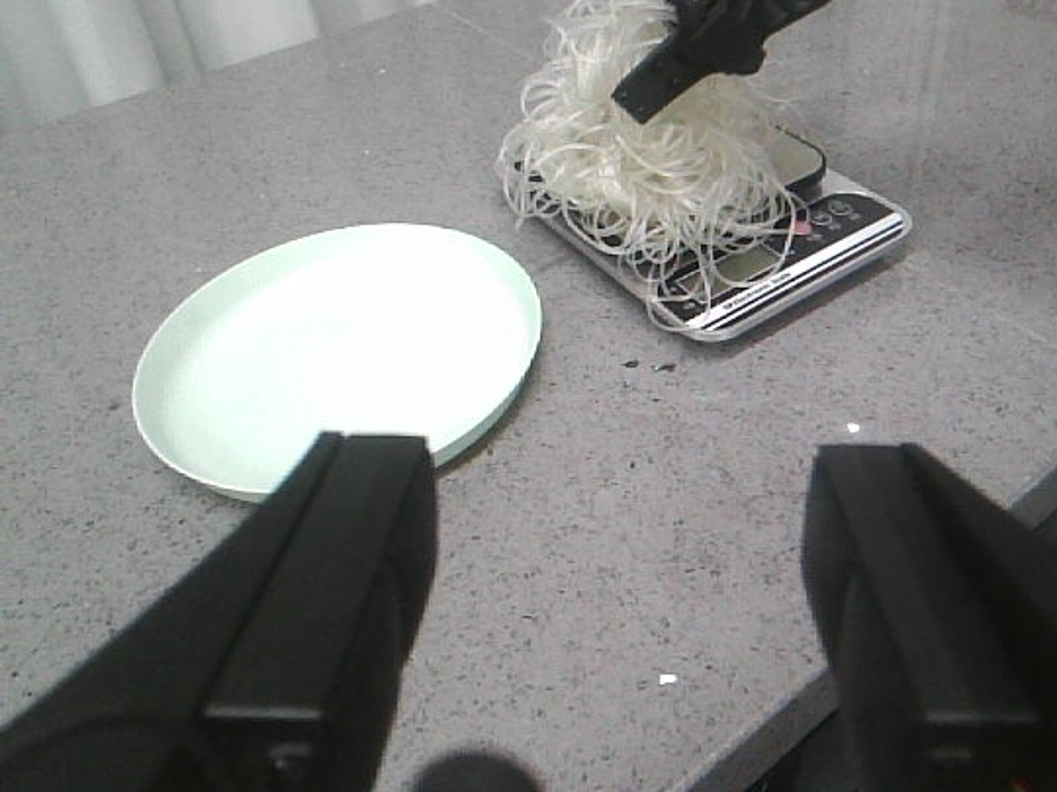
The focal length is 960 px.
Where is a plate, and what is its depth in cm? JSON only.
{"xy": [367, 327], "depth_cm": 47.5}
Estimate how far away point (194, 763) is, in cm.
6.8
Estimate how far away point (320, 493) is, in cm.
9.8
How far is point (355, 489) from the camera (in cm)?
9.9
